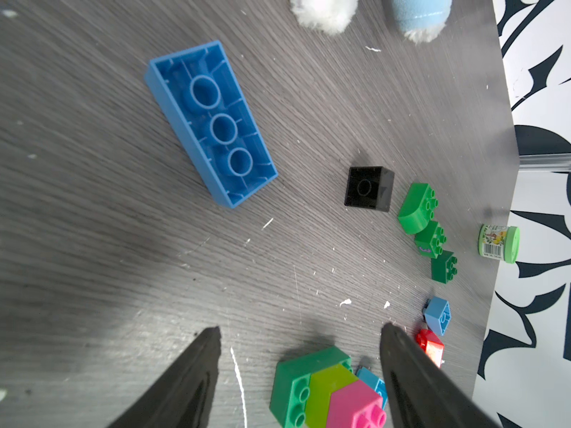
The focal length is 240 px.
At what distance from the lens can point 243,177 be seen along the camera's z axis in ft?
0.408

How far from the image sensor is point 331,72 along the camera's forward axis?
6.92 inches

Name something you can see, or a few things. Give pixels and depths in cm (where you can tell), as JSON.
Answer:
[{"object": "jar", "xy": [498, 244], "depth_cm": 43.9}, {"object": "teddy", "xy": [323, 13]}]

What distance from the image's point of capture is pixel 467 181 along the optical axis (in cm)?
39.0

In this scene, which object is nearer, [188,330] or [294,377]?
[188,330]

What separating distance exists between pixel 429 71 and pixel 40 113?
1.111 feet

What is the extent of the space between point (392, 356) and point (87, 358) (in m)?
0.126

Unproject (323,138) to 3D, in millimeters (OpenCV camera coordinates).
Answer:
(29, -54, 179)

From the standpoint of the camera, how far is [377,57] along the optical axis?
207 millimetres

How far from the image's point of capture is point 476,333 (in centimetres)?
52.0

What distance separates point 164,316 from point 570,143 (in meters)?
0.971

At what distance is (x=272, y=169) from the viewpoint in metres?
0.128

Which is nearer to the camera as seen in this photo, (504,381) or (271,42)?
(271,42)

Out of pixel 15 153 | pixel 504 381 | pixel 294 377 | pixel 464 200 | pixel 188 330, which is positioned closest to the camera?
pixel 15 153

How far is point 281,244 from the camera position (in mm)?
166

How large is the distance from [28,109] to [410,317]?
1.210 feet

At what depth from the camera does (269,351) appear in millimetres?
170

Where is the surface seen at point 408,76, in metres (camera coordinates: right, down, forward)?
(0.130, -0.137, 0.242)
